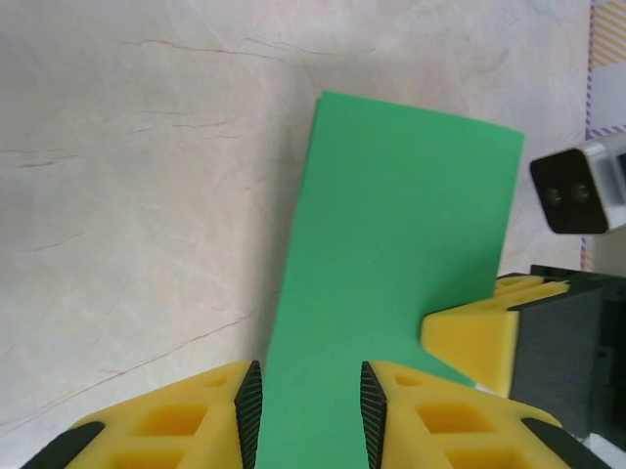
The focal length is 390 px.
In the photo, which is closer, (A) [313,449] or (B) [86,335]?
(B) [86,335]

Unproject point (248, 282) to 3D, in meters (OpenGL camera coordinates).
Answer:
(-0.027, -0.022, -0.180)

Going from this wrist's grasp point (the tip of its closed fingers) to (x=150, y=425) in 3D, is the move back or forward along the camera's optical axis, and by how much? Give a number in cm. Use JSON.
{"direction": "back", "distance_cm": 2.7}

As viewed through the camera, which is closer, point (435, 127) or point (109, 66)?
point (109, 66)

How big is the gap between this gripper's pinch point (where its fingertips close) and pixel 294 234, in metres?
0.081

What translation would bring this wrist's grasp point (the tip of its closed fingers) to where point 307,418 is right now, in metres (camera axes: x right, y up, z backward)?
(-0.001, -0.046, -0.077)

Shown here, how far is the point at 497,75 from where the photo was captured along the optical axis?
0.332 meters

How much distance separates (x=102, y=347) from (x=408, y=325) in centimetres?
12.4

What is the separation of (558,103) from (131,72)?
467 mm

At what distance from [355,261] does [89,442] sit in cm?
12.4

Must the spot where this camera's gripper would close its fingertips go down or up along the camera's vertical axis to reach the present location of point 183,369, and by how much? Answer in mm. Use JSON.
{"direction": "down", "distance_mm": 21}

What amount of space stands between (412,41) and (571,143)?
1.101 ft

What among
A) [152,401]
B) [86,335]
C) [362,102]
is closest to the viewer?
[152,401]

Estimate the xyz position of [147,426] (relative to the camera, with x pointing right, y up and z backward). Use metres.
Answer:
(-0.027, -0.033, -0.065)

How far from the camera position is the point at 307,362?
0.552 ft

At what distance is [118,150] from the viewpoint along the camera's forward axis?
0.462 feet

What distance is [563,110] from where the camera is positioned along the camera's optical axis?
444 millimetres

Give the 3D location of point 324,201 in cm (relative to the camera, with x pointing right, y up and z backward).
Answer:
(0.7, 1.5, -16.5)

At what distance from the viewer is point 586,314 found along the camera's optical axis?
14.8 cm

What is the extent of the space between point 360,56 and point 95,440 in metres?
0.220

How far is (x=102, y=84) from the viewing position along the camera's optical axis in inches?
5.36

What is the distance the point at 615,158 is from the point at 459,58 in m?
0.168

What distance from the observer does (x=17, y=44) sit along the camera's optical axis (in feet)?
0.394

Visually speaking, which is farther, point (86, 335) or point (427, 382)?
point (86, 335)

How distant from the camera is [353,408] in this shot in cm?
17.3

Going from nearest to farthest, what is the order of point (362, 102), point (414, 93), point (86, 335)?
point (86, 335)
point (362, 102)
point (414, 93)

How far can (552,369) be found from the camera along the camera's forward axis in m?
0.147
